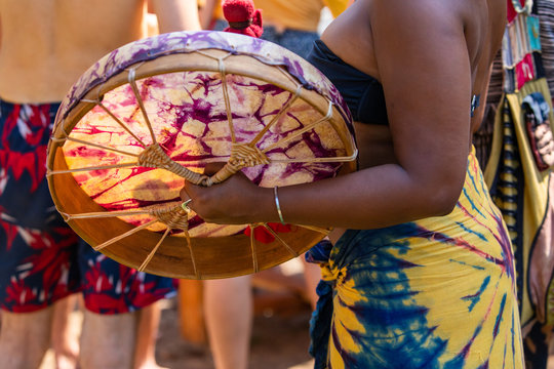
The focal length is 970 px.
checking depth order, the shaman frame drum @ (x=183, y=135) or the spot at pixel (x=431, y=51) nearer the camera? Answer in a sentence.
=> That's the spot at pixel (x=431, y=51).
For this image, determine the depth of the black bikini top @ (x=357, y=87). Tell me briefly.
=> Looks like 1.29 metres.
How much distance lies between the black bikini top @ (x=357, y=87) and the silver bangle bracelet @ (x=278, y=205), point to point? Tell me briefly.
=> Best guess: 0.20 metres.
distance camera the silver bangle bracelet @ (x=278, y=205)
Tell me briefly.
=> Roughly 1.23 metres.
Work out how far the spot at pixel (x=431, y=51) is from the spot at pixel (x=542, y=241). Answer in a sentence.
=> I'd say 0.79 metres.
